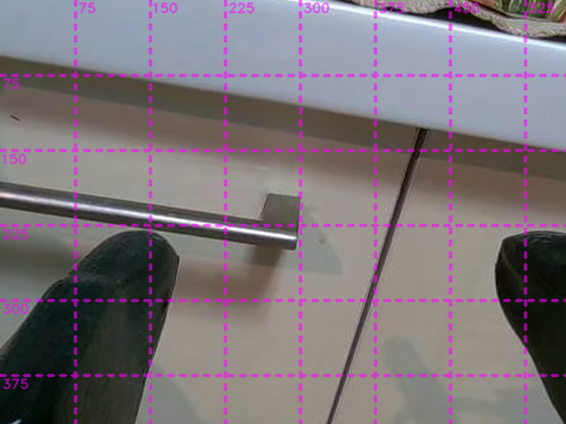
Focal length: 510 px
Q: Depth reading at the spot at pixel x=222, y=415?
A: It's about 30.8 cm away.
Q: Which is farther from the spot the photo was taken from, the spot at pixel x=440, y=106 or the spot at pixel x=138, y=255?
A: That's the spot at pixel x=440, y=106.
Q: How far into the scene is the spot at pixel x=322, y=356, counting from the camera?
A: It's 27.6 cm away.
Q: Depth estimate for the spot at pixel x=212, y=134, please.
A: Looks like 20.7 cm.
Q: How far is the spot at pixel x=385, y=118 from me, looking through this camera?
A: The depth is 19.1 cm.
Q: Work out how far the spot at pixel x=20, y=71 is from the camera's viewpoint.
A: 19.5 cm or so.
